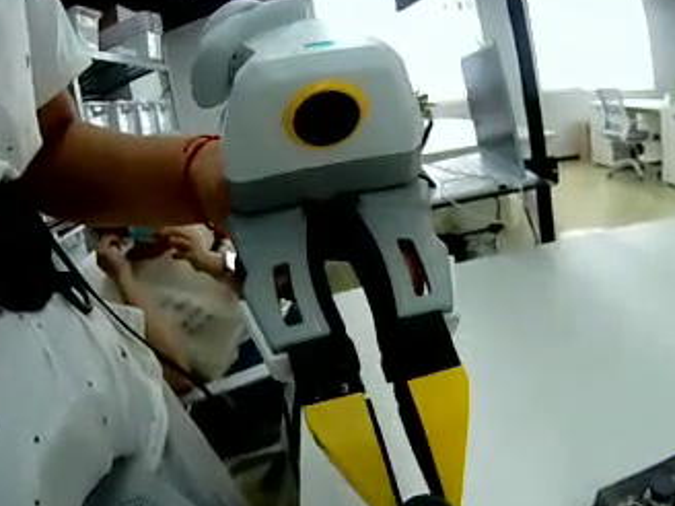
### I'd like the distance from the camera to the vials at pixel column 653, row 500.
17.3 centimetres.

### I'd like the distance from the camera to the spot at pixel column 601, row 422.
30.2 centimetres.

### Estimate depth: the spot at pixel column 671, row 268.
49.9 centimetres.

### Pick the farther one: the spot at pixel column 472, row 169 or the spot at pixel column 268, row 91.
The spot at pixel column 472, row 169.

